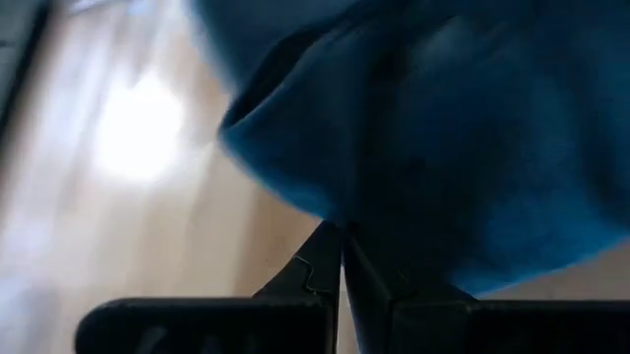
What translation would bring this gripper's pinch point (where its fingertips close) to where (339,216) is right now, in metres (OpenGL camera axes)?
(-0.002, 0.005, -0.016)

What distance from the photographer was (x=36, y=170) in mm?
345

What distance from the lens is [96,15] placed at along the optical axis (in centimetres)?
35.8

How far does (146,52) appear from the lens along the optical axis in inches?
12.03

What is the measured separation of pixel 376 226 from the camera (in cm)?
14.0

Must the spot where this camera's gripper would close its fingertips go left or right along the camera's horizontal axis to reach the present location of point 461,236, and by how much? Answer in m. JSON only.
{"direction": "right", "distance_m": 0.052}

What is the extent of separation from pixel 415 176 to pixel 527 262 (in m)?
0.06

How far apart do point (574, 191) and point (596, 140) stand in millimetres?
21

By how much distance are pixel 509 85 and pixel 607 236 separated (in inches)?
2.78

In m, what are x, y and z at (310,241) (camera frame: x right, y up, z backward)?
(-0.002, -0.016, -0.085)

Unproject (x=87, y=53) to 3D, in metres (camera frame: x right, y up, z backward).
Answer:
(-0.257, 0.141, -0.352)

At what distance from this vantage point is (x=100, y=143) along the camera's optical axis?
0.996ft

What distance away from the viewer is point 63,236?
0.30m

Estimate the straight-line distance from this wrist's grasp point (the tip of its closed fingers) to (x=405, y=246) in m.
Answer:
0.04

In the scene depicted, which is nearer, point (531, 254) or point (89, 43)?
point (531, 254)

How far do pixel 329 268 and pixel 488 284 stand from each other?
3.82 inches

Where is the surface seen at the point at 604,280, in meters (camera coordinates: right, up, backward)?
(0.114, -0.040, -0.125)

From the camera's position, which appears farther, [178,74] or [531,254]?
[178,74]

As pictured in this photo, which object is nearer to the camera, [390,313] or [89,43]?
[390,313]

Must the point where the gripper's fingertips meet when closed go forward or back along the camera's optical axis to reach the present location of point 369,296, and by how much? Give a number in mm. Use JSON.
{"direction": "back", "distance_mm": 36}

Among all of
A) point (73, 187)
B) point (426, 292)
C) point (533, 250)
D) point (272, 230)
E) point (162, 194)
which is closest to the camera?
point (426, 292)

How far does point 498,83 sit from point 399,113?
0.144ft

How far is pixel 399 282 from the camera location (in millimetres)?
64

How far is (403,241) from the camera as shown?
139 millimetres

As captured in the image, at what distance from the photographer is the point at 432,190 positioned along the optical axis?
5.58 inches

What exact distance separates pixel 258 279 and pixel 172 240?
83 millimetres

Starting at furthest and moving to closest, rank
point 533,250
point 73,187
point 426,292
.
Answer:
point 73,187 → point 533,250 → point 426,292
